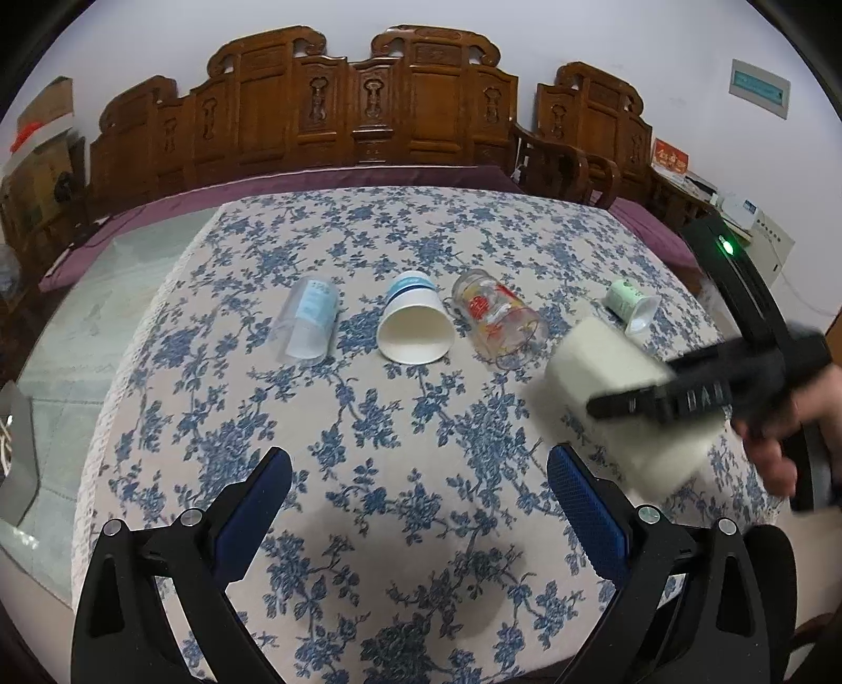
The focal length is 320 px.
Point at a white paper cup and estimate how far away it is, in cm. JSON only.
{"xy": [416, 331], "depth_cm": 29.8}
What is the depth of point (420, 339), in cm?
30.5
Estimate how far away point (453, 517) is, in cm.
22.2
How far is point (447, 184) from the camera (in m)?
0.986
